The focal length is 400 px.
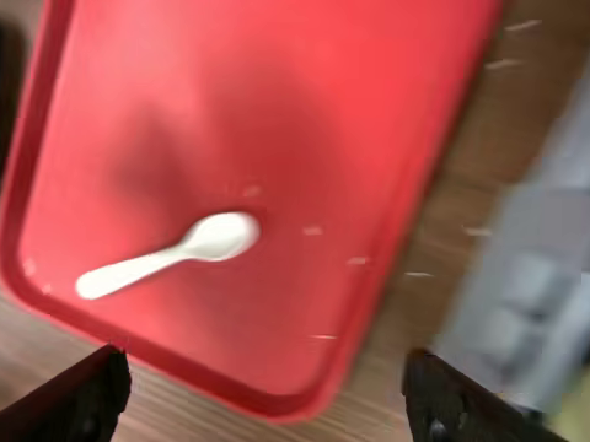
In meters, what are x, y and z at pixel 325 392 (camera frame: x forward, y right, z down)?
(0.288, 0.021, 0.123)

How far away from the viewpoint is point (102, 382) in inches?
3.10

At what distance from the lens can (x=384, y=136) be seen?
269mm

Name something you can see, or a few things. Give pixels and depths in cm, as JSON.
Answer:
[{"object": "spoon", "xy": [170, 255], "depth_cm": 29.2}]

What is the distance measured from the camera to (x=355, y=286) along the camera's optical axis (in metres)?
0.28

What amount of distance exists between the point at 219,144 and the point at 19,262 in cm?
20.6

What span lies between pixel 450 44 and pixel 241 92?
13.9 cm

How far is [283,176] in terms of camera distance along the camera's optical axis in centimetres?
28.2

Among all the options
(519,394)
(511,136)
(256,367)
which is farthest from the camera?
(256,367)

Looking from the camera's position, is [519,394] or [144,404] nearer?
[519,394]

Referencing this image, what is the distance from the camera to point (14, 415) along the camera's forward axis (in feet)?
0.19

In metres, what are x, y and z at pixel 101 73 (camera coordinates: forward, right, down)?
(0.294, -0.149, -0.114)

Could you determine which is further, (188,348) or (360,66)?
(188,348)

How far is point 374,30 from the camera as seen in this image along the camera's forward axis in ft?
0.86

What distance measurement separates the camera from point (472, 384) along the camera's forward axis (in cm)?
7.6

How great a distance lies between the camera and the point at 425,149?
26.4 cm

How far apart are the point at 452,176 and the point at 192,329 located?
8.59 inches

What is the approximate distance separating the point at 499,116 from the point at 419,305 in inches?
5.19
